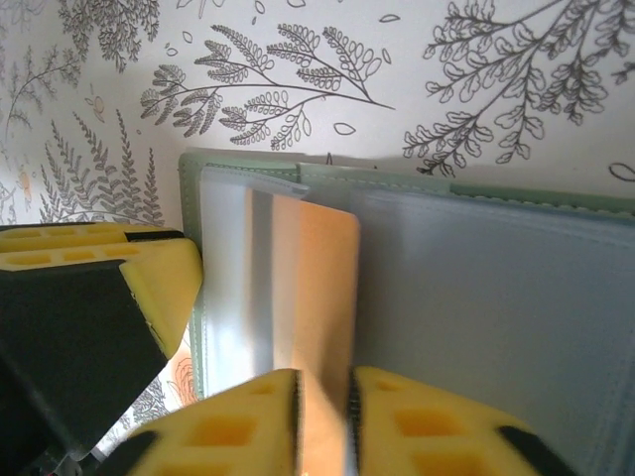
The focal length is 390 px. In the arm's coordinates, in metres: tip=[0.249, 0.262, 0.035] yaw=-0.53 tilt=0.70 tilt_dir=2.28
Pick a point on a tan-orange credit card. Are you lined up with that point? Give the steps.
Tan-orange credit card: pixel (316, 283)
Where the gripper would land if it went straight down: (341, 372)
Gap right in the picture ≈ -0.009 m
Gap up in the picture ≈ 0.023 m
Picture right, in the arm's axes = (cos(yaw), sin(yaw)) = (cos(-0.53), sin(-0.53)) = (0.863, -0.506)
Picture up, in the arm's axes = (-sin(yaw), cos(yaw)) = (0.506, 0.863)
Move = gap right × picture right + gap up × picture up = -0.009 × (0.863, -0.506) + 0.023 × (0.506, 0.863) = (0.004, 0.024) m
Target = tip + move = (0.249, 0.262) + (0.004, 0.024) = (0.253, 0.286) m
Length of the move = √(0.004² + 0.024²) = 0.024 m
Lined up (within 0.02 m)? 0.024 ≥ 0.02, so no
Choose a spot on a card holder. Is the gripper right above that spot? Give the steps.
Card holder: pixel (496, 297)
Where the gripper would land if it went straight down: (341, 372)
Gap right in the picture ≈ 0.032 m
Gap up in the picture ≈ 0.025 m
Picture right, in the arm's axes = (cos(yaw), sin(yaw)) = (cos(-0.53), sin(-0.53)) = (0.863, -0.506)
Picture up, in the arm's axes = (-sin(yaw), cos(yaw)) = (0.506, 0.863)
Move = gap right × picture right + gap up × picture up = 0.032 × (0.863, -0.506) + 0.025 × (0.506, 0.863) = (0.040, 0.005) m
Target = tip + move = (0.249, 0.262) + (0.040, 0.005) = (0.289, 0.267) m
Length of the move = √(0.040² + 0.005²) = 0.040 m
Lined up (within 0.02 m)? 0.040 ≥ 0.02, so no
